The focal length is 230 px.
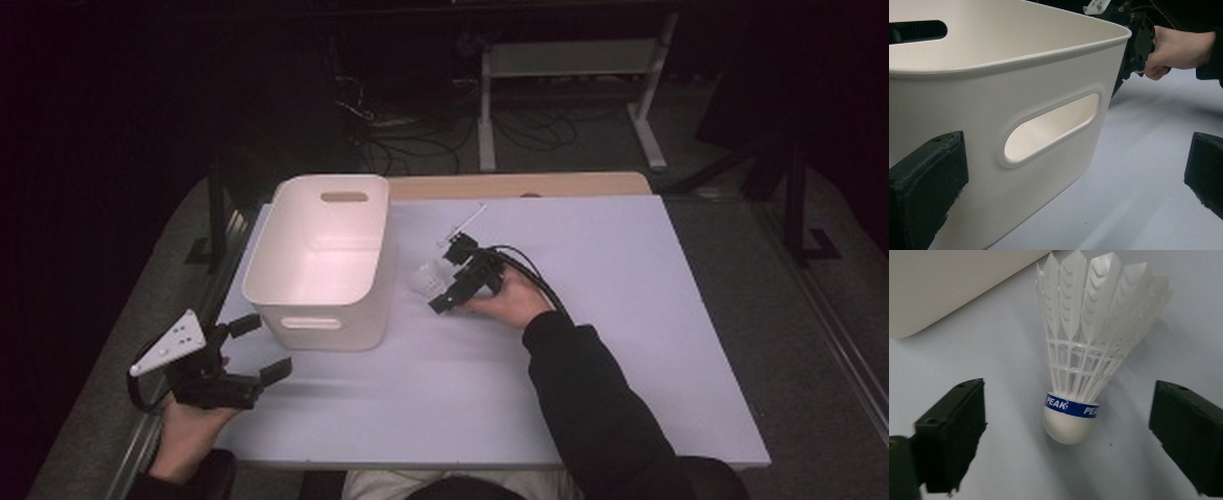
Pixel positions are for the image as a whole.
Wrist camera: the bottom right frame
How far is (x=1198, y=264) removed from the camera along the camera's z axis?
0.139 meters

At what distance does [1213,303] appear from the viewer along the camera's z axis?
0.430ft

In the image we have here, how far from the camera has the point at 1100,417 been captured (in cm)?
12.3

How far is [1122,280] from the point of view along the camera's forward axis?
0.267 feet

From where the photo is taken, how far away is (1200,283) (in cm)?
13.5

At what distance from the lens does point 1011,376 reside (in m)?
0.137

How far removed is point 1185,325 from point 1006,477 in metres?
0.130

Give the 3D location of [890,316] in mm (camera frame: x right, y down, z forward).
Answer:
(-95, -34, 125)

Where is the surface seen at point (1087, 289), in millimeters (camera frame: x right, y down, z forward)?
(10, -28, 75)

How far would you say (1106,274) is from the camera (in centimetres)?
7.3

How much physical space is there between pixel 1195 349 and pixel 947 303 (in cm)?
14.6

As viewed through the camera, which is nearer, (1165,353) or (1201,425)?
(1201,425)

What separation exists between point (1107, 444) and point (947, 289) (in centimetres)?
12.4

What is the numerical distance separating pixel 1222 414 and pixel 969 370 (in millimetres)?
128

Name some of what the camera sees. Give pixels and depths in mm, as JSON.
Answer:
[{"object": "white feather shuttlecock", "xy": [1091, 318], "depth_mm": 82}]

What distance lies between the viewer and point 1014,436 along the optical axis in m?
0.126

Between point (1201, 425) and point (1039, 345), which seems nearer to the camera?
point (1201, 425)

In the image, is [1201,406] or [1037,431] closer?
[1201,406]
